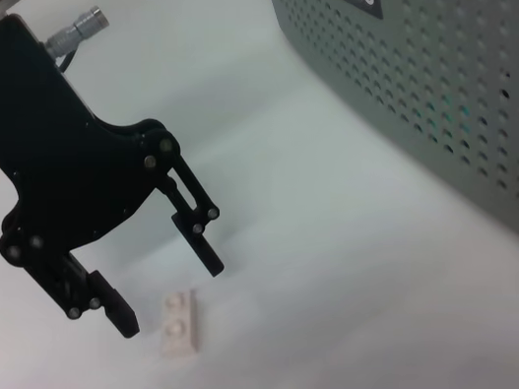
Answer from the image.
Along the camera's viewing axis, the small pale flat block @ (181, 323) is 0.303 metres out.
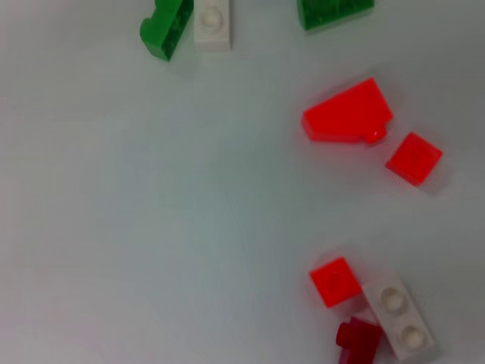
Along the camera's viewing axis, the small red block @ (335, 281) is 0.187 metres out.
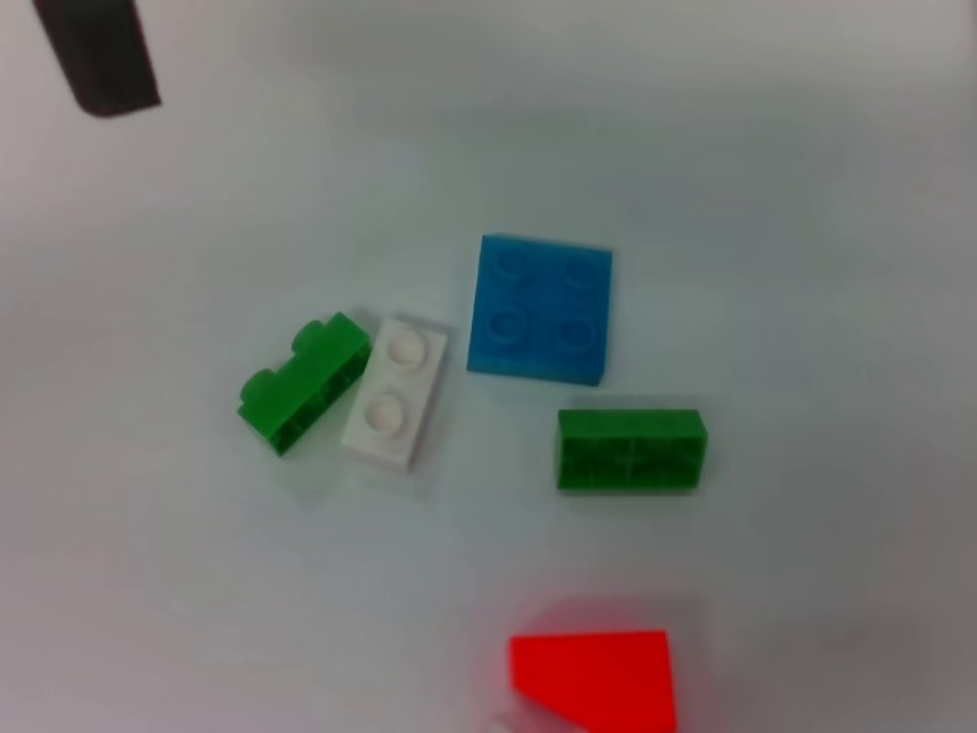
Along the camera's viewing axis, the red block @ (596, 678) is 0.183 metres out.
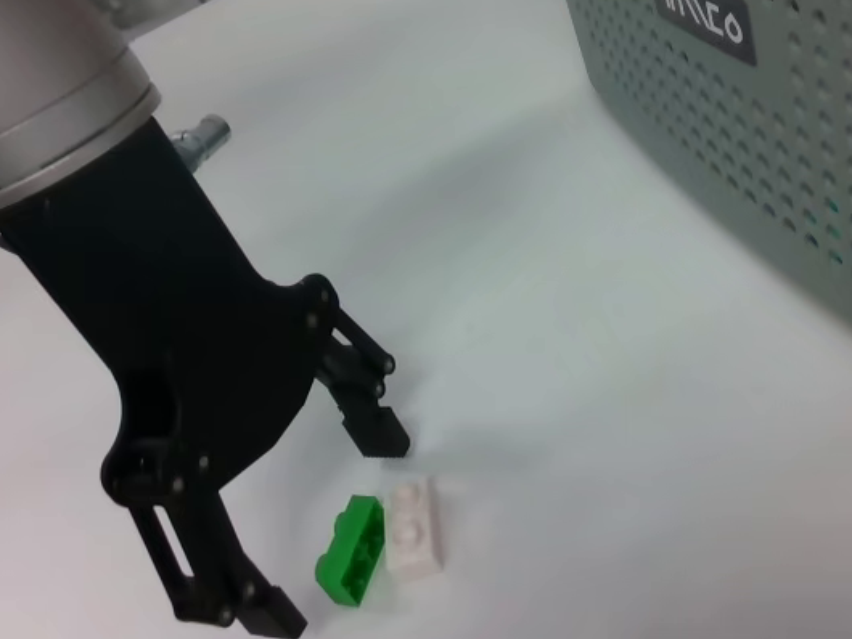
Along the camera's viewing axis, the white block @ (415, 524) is 0.313 metres out.
